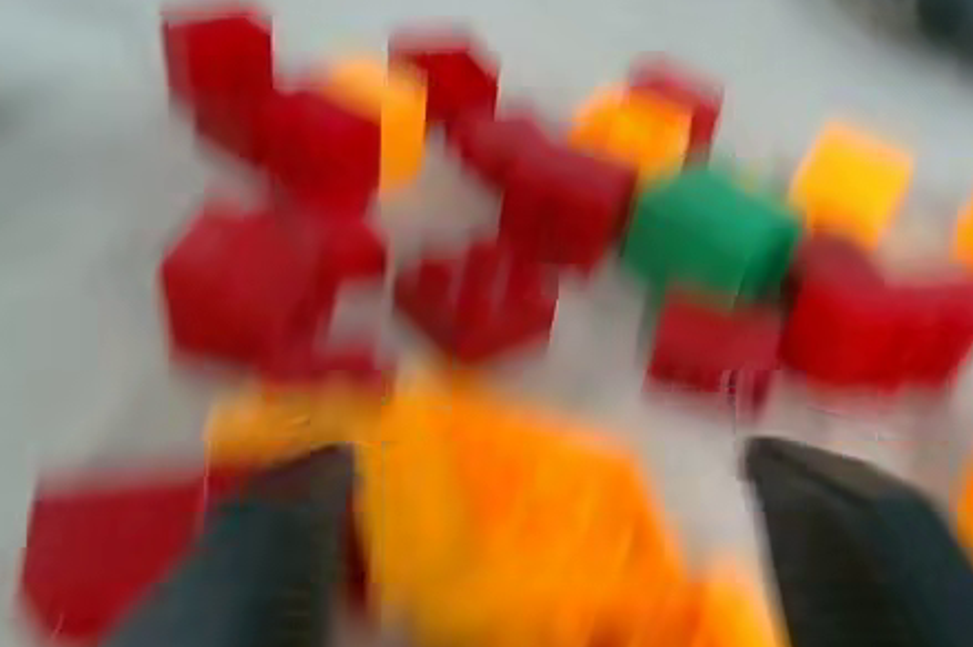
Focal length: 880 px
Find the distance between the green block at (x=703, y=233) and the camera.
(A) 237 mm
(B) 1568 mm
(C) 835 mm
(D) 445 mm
A
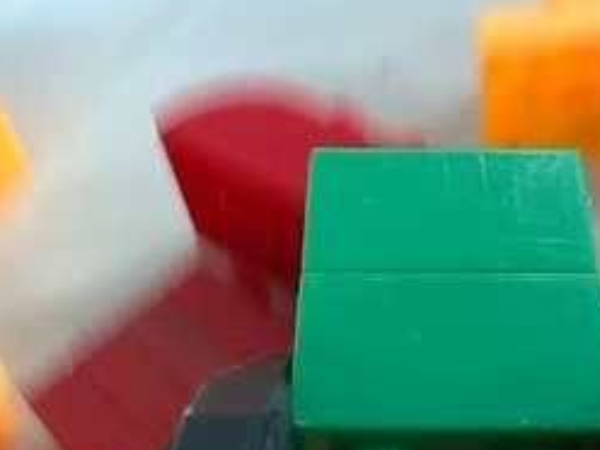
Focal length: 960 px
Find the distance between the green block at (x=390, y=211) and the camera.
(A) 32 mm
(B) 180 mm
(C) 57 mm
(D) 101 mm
D
